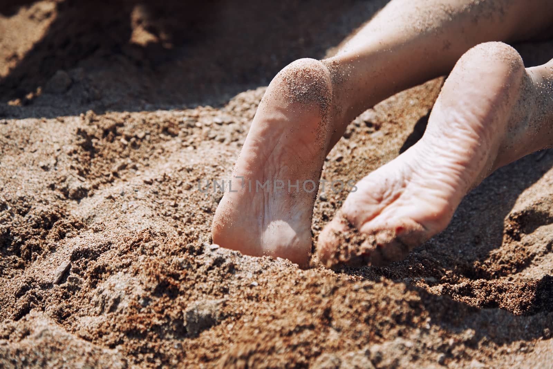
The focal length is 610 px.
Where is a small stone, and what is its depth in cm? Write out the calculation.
Pixel: (203, 316)
Endpoints: (186, 327), (226, 299)
Size in the image = √((226 − 186)² + (327 − 299)²) = 49 px
Real size ≈ 4.0 cm
Distance = focal length × real size ÷ size in the image = 610 × 4.0 ÷ 49 = 49.8 cm
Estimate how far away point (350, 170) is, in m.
0.722
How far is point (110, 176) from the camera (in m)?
0.691
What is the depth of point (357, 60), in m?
0.623
